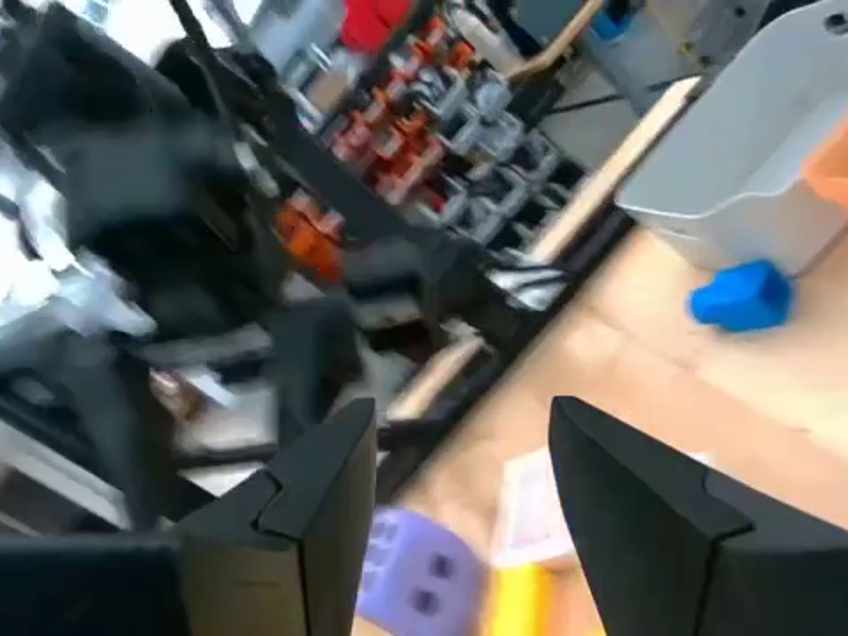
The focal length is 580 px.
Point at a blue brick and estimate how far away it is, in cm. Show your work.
Location: (741, 295)
Opposite edges: (736, 265), (750, 331)
Apparent size = √((750 - 736)² + (331 - 265)²) = 67 px
True size ≈ 4.4 cm
Distance from the camera = focal length × true size / apparent size = 580 × 4.4 / 67 = 38.1 cm
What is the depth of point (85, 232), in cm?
19.5
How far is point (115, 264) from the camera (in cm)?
21.6
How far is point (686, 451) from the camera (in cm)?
36.1
